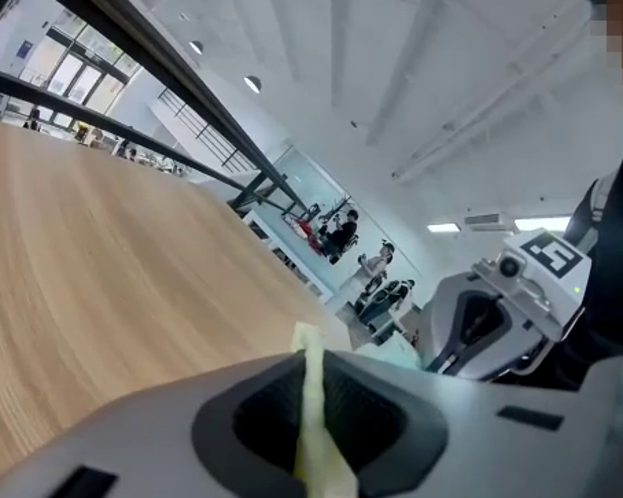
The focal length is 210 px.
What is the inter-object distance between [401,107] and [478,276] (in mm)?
4105

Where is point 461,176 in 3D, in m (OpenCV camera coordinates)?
(2.669, -1.290, 3.130)

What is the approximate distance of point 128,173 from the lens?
329 millimetres

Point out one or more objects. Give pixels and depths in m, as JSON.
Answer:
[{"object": "cloth", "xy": [310, 410], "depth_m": 0.091}]

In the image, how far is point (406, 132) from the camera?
3.45 m

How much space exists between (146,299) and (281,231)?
128.9cm

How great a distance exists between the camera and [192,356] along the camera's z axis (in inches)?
7.88

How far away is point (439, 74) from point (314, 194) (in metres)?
4.09

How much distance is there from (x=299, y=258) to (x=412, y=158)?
12.565 feet

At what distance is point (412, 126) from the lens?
3238mm

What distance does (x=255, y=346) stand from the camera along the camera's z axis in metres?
0.31

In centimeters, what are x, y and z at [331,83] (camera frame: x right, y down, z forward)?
(43.2, -348.1, 366.4)

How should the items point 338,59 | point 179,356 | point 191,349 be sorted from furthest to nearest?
point 338,59, point 191,349, point 179,356

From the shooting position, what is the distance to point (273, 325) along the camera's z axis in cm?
40.3

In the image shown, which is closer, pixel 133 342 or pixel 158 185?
pixel 133 342

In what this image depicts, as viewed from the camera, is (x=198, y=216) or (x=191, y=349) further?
(x=198, y=216)

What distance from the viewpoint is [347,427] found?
7.4cm

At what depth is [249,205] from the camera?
130.5 centimetres
